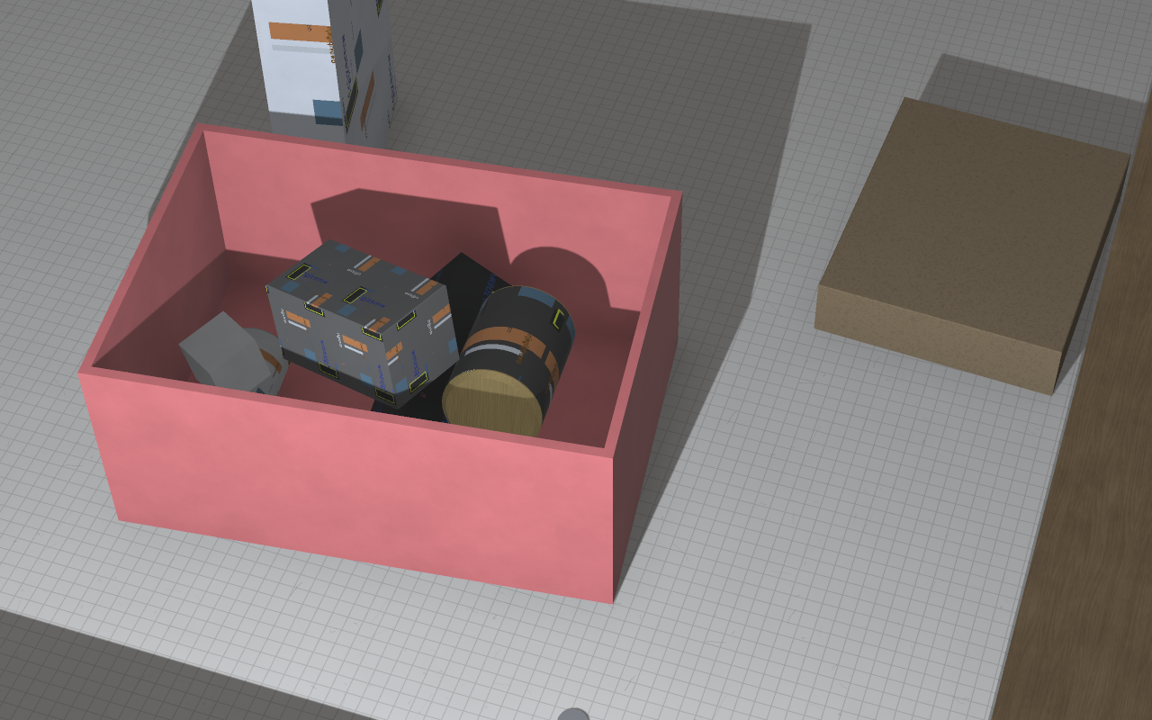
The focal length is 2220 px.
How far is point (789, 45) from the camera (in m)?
2.016
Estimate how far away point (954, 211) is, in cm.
179.9
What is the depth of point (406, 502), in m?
1.573
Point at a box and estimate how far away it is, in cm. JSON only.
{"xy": [364, 323], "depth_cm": 152.7}
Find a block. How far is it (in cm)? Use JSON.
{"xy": [225, 355], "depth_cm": 164.3}
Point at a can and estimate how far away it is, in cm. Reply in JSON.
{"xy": [510, 363], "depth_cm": 156.8}
